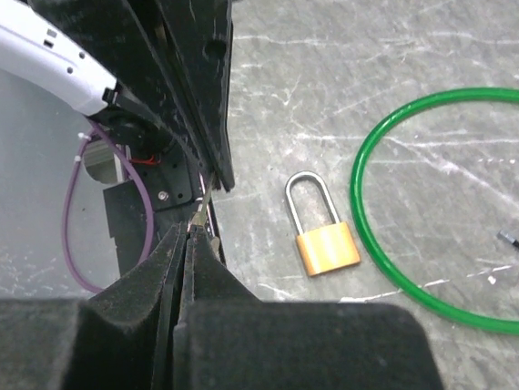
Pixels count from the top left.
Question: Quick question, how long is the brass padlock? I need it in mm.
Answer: 115

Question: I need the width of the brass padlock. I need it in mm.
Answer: 47

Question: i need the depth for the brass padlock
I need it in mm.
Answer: 415

